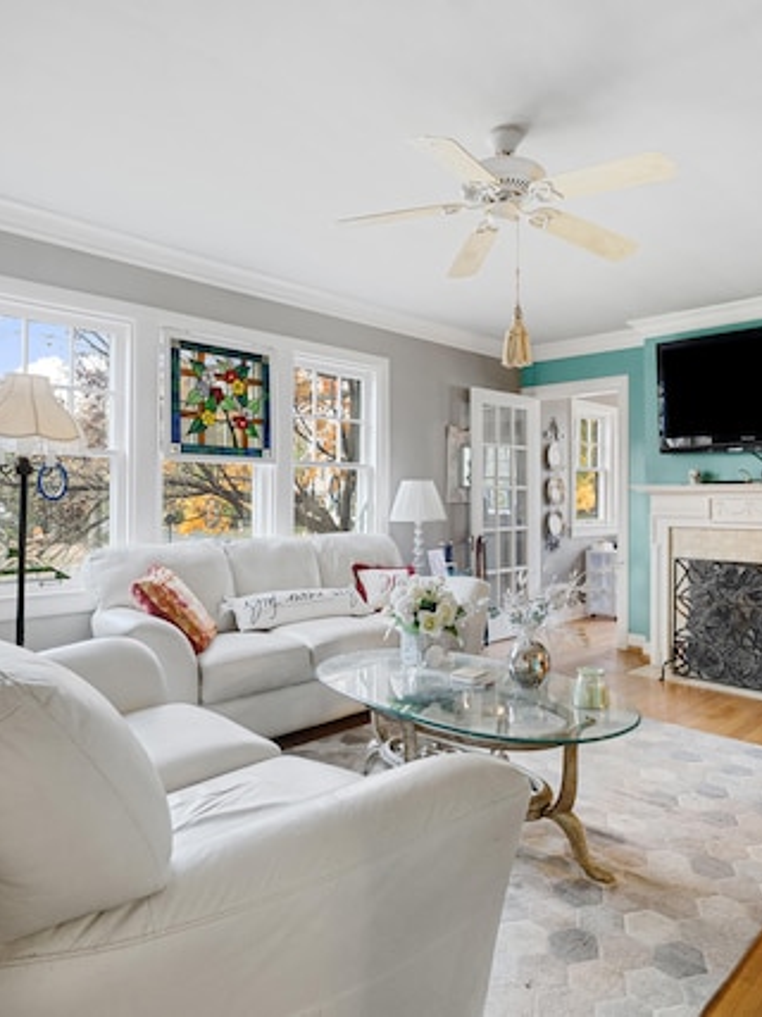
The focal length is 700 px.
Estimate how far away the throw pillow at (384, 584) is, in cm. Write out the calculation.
Endpoints: (353, 575), (412, 575)
True size ≈ 35.1 cm
Size in pixels = 412 - 353 = 59 px
Depth = focal length · true size / size in pixels = 700 · 35.1 / 59 = 416.4 cm
